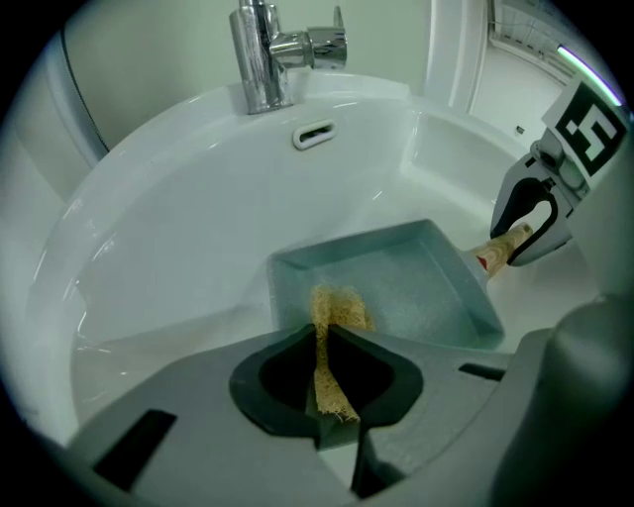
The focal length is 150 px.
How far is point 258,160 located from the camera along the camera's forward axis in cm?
9.5

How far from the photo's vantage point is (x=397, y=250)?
174mm

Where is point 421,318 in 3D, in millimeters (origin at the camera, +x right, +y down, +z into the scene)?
(104, 67, 127)

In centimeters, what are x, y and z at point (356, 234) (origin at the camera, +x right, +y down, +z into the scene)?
(3.9, -1.9, 15.0)

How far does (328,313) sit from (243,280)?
83 mm

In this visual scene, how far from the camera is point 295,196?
0.435 ft

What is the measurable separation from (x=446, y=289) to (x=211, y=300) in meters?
0.245

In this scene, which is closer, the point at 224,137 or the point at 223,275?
the point at 224,137

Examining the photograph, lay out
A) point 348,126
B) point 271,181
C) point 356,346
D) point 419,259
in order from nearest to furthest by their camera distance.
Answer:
1. point 356,346
2. point 271,181
3. point 348,126
4. point 419,259

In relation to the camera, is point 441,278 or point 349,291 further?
point 441,278

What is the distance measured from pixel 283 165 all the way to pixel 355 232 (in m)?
0.123

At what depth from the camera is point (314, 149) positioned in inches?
4.78

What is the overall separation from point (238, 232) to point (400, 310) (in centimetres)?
16.6

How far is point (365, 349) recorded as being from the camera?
0.061 metres

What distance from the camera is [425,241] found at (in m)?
0.168

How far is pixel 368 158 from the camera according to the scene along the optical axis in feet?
0.589

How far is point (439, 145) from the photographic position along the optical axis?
8.51 inches
